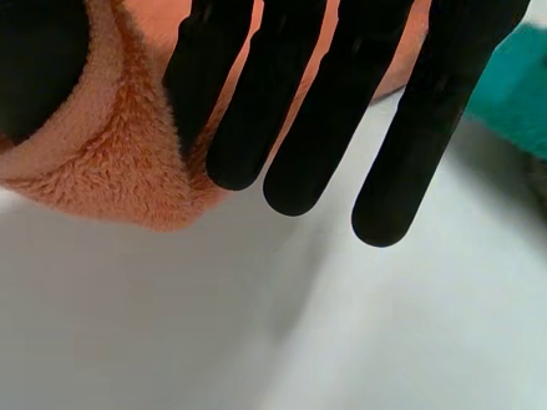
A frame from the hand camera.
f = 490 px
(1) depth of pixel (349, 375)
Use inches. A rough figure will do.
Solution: Approx. 7 inches.
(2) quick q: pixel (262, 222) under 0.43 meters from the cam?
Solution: Yep.
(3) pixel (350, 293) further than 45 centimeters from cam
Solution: Nope.
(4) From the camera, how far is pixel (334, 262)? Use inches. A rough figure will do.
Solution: Approx. 8 inches.
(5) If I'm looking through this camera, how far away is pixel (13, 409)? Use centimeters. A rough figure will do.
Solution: Approx. 14 centimeters.
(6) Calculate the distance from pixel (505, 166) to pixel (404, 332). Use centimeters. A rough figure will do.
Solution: Approx. 13 centimeters.
